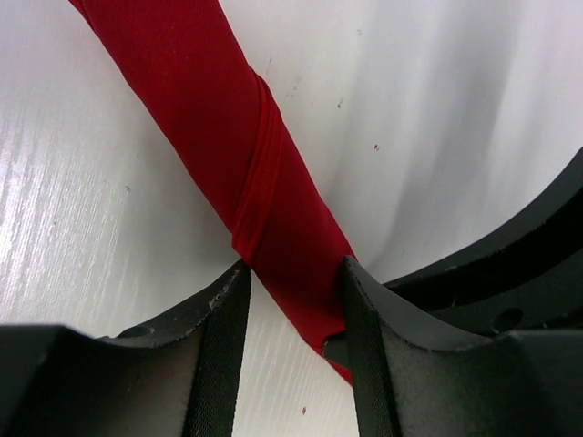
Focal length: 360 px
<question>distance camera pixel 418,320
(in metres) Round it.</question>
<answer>0.08 metres</answer>
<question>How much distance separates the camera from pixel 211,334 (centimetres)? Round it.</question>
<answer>9 centimetres</answer>
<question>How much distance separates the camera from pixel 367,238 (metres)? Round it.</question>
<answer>0.18 metres</answer>
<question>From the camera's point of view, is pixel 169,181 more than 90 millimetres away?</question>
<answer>yes</answer>
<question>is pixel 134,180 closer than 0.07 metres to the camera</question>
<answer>no</answer>
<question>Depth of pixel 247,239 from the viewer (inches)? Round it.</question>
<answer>5 inches</answer>
